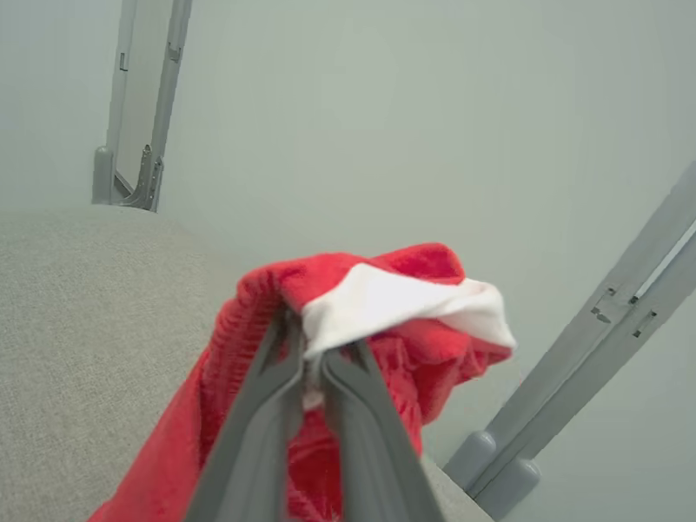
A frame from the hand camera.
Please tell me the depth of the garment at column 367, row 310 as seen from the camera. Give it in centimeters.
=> 9.6 centimeters
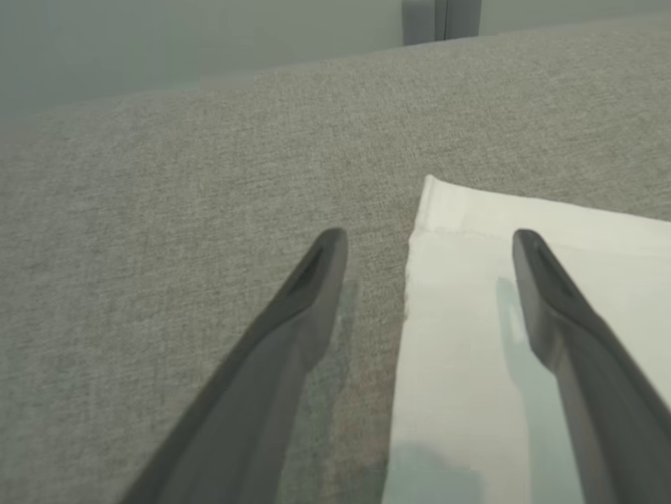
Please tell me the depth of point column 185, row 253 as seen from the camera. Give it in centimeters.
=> 14.0 centimeters
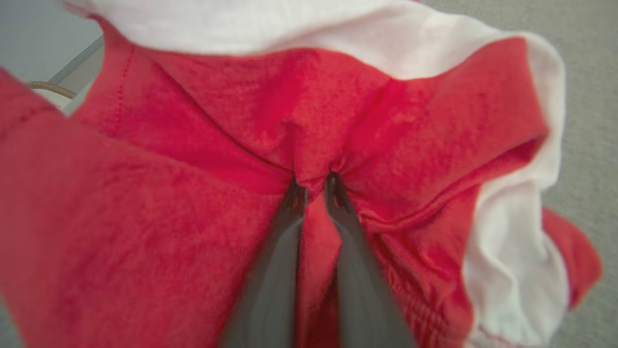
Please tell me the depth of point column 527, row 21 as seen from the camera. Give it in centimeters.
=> 12.9 centimeters
